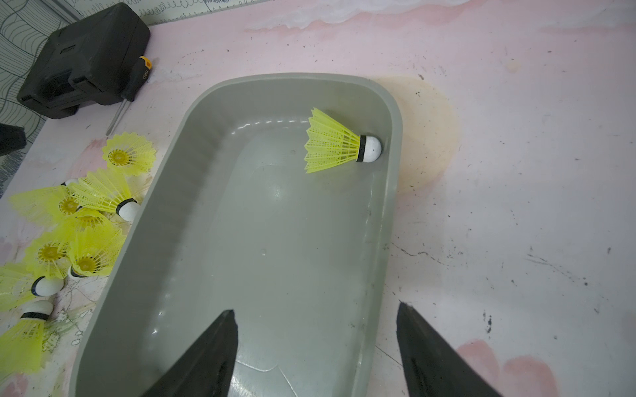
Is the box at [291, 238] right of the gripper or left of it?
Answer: left
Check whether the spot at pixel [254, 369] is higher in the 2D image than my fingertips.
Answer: no
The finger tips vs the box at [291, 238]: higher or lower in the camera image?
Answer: lower
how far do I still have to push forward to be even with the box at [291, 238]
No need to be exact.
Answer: around 14 cm
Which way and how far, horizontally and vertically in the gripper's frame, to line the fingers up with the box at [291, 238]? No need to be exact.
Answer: left: 3 cm, then down: 6 cm
